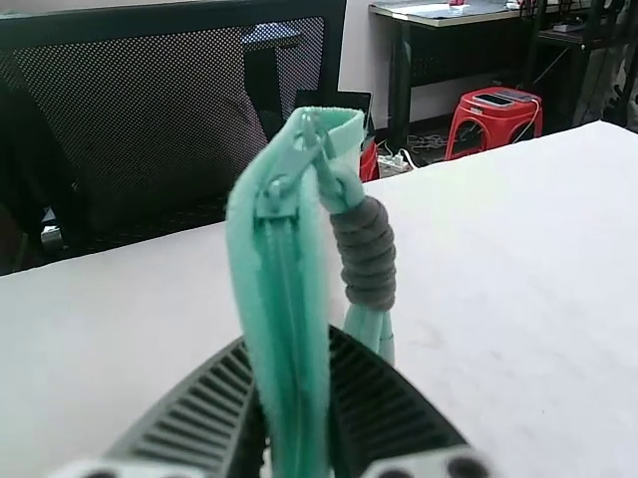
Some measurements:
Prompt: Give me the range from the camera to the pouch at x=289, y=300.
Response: 96 mm

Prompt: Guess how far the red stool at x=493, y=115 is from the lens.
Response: 1861 mm

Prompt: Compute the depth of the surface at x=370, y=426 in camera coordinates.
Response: 88 mm

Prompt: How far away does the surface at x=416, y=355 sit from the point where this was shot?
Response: 322 mm

